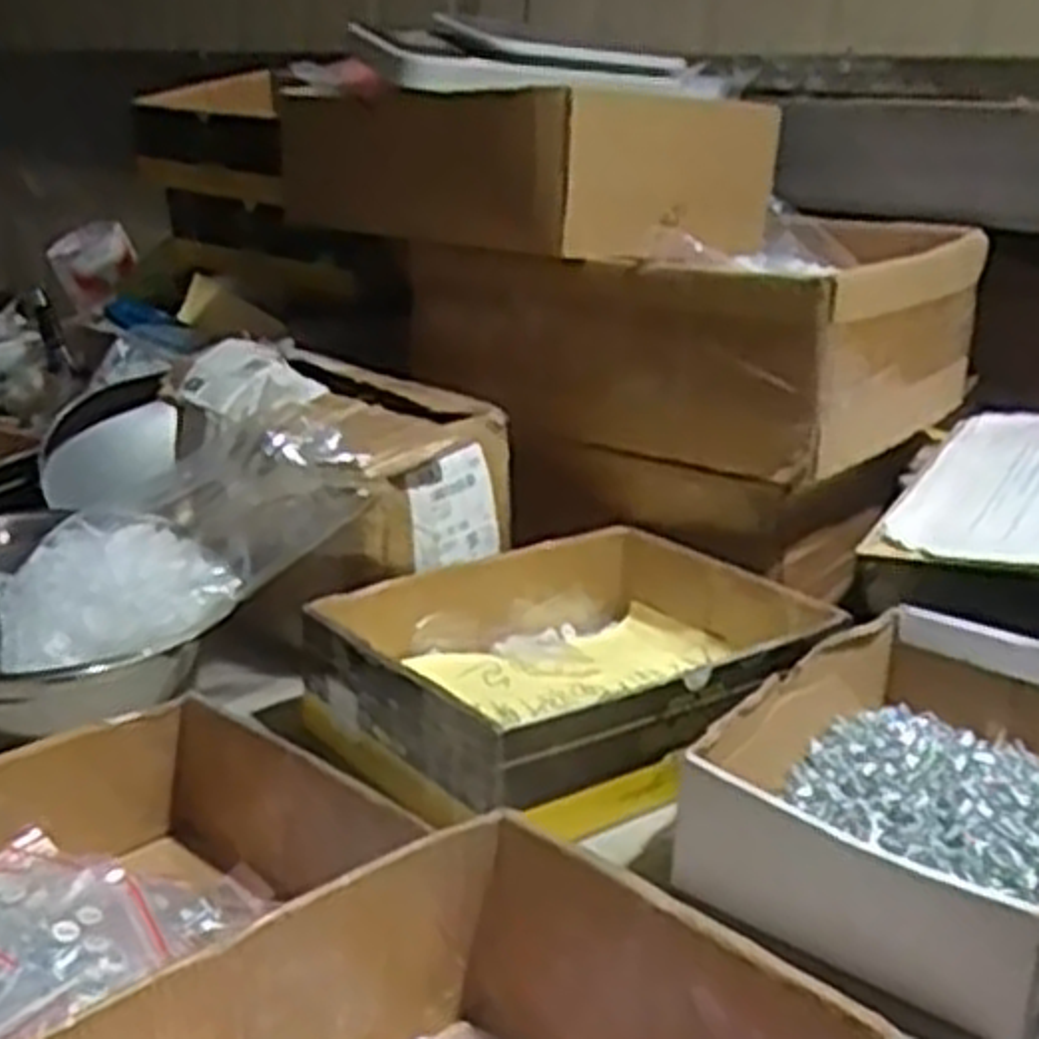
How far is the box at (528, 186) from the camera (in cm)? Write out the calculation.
Edge pixels: (284, 173), (775, 173)
Real size ~ 33.9 cm
Apparent size = 775 - 284 = 491 px
Focal length ~ 1300 px
Distance = focal length * real size / apparent size = 1300 * 33.9 / 491 = 89.8 cm
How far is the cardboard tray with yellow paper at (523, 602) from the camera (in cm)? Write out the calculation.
Edge pixels: (339, 725), (830, 605)
Real size ~ 27.7 cm
Apparent size = sqrt((830 - 339)**2 + (725 - 605)**2) = 505 px
Distance = focal length * real size / apparent size = 1300 * 27.7 / 505 = 71.3 cm
